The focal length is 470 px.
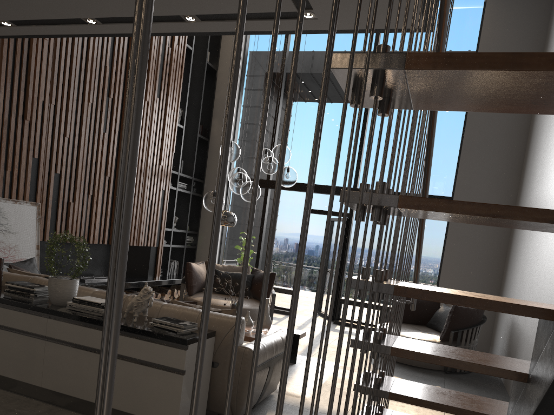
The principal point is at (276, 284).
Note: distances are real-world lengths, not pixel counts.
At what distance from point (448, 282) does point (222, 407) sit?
5.68 m

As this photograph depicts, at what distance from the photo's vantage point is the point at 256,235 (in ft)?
31.0

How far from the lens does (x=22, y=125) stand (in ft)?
17.2

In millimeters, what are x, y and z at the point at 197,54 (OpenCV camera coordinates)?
(-1494, -4305, 8866)

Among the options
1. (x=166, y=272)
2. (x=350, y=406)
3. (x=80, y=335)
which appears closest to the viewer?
(x=80, y=335)

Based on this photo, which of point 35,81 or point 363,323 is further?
point 363,323

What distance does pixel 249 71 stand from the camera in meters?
9.34

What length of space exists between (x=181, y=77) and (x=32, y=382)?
6.06 metres

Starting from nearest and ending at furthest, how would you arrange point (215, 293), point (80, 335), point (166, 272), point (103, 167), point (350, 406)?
1. point (80, 335)
2. point (350, 406)
3. point (103, 167)
4. point (215, 293)
5. point (166, 272)

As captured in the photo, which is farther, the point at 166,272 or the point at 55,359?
the point at 166,272

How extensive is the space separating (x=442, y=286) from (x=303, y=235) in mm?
7969

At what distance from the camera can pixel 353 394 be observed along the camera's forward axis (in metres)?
4.65

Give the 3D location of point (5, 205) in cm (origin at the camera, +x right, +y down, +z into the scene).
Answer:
(-295, -86, 513)

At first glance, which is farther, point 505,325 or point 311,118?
point 311,118

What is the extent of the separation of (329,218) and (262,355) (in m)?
2.88

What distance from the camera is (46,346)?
342 centimetres

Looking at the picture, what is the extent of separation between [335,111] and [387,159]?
4.41ft

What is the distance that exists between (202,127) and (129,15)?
6.53 meters

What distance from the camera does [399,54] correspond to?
0.85 meters

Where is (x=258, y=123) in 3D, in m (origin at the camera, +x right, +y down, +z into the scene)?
(-0.37, -3.18, 9.33)

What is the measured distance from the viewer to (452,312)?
5.99 meters

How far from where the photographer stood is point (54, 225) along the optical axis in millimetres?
5879

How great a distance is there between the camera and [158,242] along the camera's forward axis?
805cm
